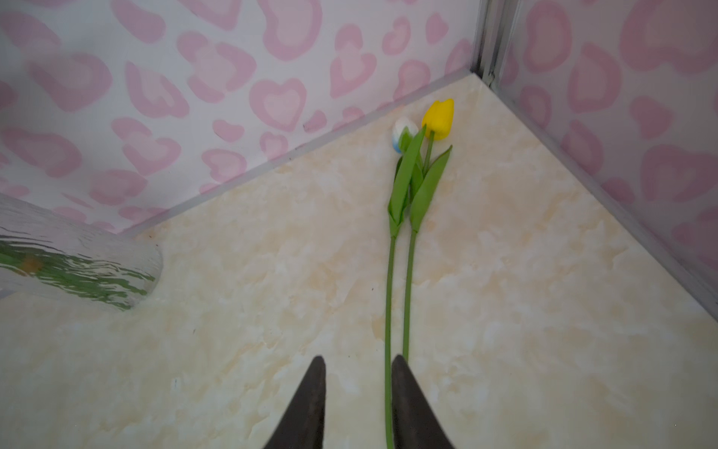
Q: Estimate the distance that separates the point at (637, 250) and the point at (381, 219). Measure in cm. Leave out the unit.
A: 23
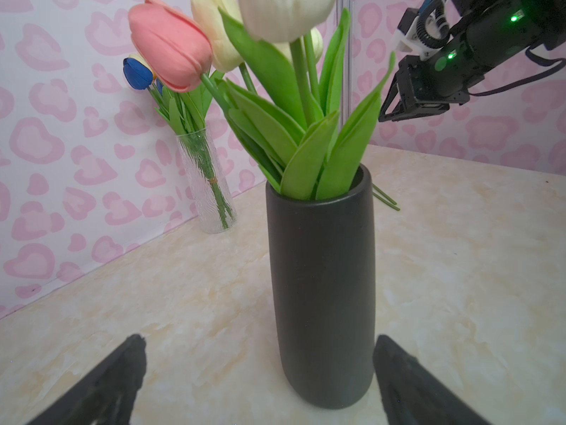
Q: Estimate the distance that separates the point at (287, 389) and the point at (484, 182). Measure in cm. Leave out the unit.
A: 53
